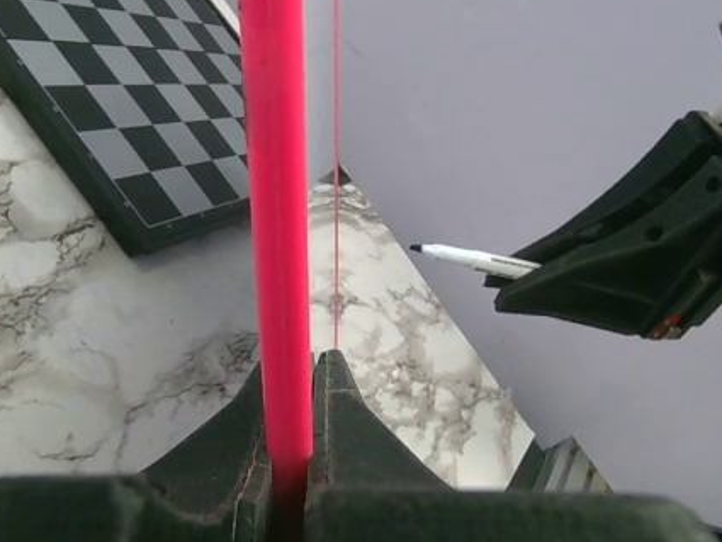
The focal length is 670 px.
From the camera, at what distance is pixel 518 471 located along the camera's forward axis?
23.93 inches

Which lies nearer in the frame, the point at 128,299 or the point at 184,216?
the point at 128,299

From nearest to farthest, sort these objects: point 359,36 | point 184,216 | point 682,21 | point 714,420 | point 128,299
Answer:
point 128,299 < point 184,216 < point 682,21 < point 714,420 < point 359,36

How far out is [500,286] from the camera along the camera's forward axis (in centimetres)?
34.5

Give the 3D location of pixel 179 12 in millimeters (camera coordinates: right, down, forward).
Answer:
(-162, -230, 588)

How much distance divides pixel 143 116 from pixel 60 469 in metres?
0.255

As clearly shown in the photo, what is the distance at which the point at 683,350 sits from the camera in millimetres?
667

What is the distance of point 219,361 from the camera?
1.290 feet

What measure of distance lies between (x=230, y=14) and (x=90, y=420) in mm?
555

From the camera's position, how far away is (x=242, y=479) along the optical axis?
0.078 m

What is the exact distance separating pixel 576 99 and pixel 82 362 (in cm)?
53.6

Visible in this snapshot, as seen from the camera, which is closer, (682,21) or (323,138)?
(682,21)

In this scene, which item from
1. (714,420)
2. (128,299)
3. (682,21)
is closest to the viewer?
(128,299)

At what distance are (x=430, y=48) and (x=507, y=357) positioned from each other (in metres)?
0.343

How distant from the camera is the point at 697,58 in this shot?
24.41 inches

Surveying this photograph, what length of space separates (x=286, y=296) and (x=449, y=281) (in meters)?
0.646

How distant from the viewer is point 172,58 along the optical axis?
52.4cm

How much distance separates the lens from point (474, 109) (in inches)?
27.77

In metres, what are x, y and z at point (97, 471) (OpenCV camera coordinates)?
(-0.118, 0.090, 0.289)

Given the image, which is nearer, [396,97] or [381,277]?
[381,277]

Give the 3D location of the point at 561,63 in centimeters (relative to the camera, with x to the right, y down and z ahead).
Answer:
(19.7, -20.4, 66.6)

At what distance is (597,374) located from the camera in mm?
700

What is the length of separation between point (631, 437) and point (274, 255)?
701 mm
